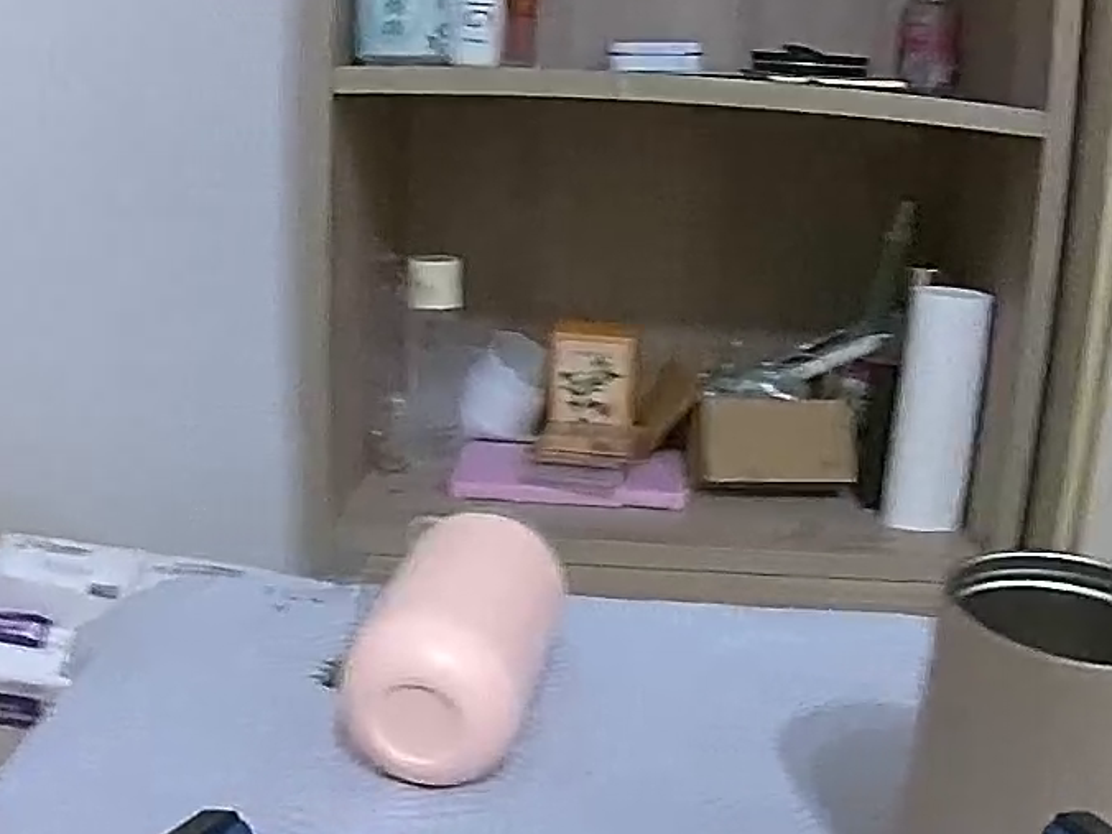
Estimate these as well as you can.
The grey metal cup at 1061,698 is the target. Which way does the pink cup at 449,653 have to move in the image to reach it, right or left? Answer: right
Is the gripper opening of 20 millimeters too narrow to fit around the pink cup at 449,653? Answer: yes
